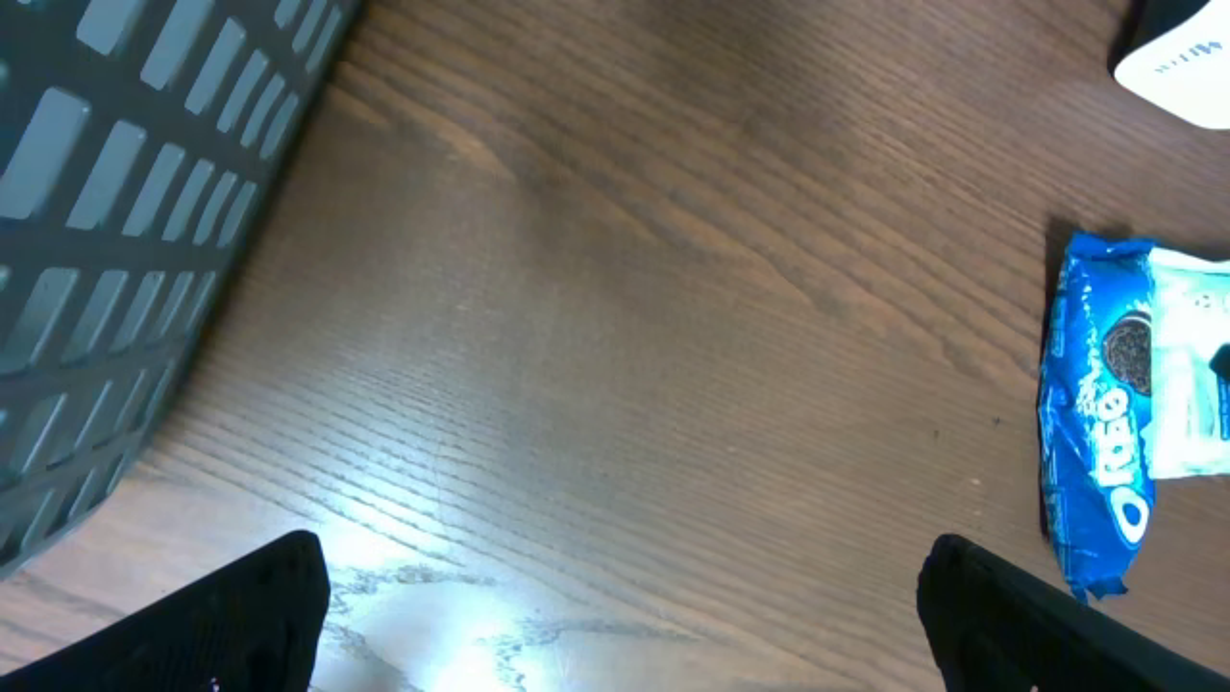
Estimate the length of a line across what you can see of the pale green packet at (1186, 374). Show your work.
Actual size ≈ 12.2 cm
Edges: (1186, 256), (1186, 475)
Size in the image = 475 - 256 = 219 px
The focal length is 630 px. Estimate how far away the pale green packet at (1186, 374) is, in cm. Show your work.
Depth = focal length · actual size / size in the image = 630 · 12.2 / 219 = 35.1 cm
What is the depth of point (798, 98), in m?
0.31
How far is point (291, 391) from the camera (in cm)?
27.7
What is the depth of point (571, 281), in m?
0.30
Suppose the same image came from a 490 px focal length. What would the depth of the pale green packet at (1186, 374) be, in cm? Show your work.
Depth = focal length · actual size / size in the image = 490 · 12.2 / 219 = 27.3 cm
